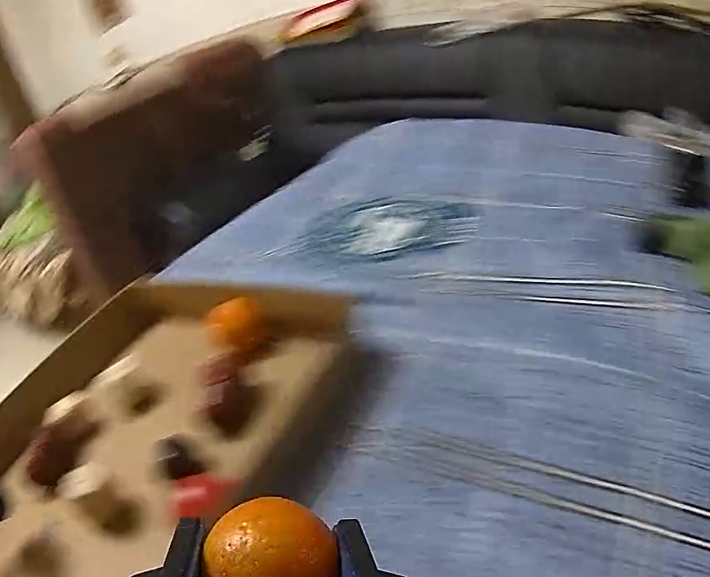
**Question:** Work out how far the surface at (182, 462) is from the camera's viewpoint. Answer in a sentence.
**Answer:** It's 23.1 centimeters away.

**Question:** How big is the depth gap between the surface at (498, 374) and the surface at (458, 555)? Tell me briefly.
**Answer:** Roughly 8.4 centimeters.

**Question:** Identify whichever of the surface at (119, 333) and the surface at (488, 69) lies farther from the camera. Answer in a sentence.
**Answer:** I think the surface at (488, 69).

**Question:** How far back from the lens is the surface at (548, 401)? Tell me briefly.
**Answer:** About 24.7 centimeters.

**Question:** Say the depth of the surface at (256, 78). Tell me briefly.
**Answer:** Somewhere near 175.4 centimeters.

